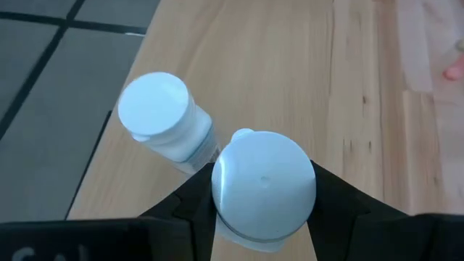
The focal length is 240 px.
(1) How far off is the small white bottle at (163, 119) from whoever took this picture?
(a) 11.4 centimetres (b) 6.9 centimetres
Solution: a
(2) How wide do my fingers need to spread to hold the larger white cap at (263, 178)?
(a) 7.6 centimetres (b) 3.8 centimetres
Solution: b
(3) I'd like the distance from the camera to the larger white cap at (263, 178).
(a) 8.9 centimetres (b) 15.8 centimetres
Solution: a
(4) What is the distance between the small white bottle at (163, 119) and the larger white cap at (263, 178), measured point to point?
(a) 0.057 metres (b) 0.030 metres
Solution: a
